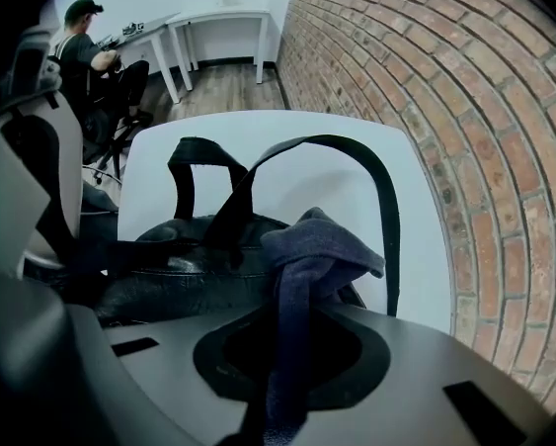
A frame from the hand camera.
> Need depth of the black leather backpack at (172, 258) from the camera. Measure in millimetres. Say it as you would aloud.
one hundred fourteen millimetres
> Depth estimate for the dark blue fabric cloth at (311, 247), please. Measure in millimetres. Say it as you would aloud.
one hundred five millimetres
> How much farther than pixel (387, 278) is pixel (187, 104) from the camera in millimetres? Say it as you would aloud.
nine hundred forty-four millimetres
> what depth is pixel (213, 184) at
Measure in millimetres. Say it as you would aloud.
one hundred eighty-nine millimetres
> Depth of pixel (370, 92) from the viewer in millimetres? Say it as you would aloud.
three hundred forty millimetres
